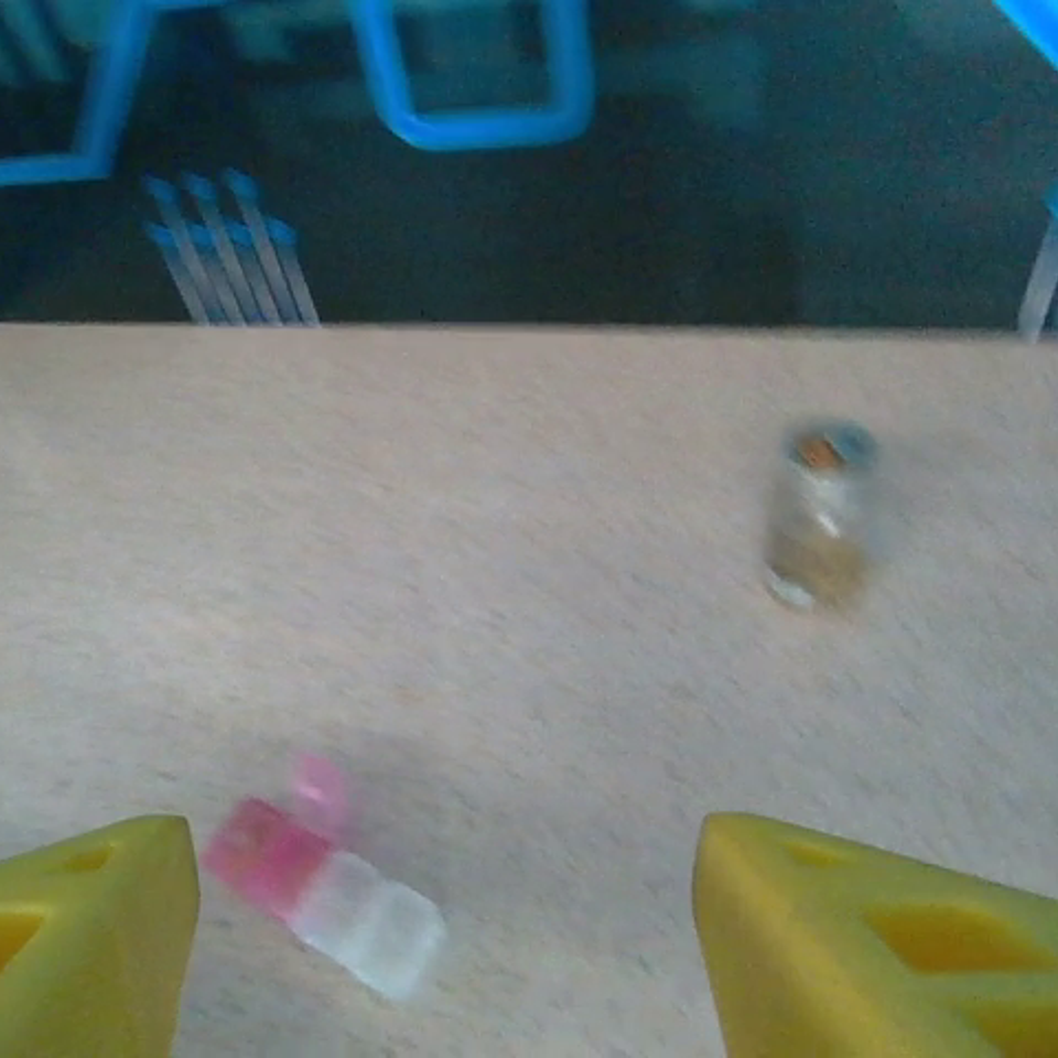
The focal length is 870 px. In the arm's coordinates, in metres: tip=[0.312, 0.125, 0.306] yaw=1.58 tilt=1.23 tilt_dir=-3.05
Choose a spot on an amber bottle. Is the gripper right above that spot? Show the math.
Amber bottle: pixel (818, 519)
Spot straight below the gripper: below the image
Gap right in the image ≈ 0.126 m
Gap up in the image ≈ 0.235 m
Image right, in the arm's axes = (cos(yaw), sin(yaw)) = (cos(1.58), sin(1.58)) = (-0.009, 1.000)
Image up, in the arm's axes = (-sin(yaw), cos(yaw)) = (-1.000, -0.009)
Move = gap right × image right + gap up × image up = 0.126 × (-0.009, 1.000) + 0.235 × (-1.000, -0.009) = (-0.236, 0.124) m
New position = tip + move = (0.312, 0.125) + (-0.236, 0.124) = (0.076, 0.249) m
Length of the move = √((-0.236)² + 0.124²) = 0.267 m
Lined up (within 0.02 m)? 0.267 ≥ 0.02, so no
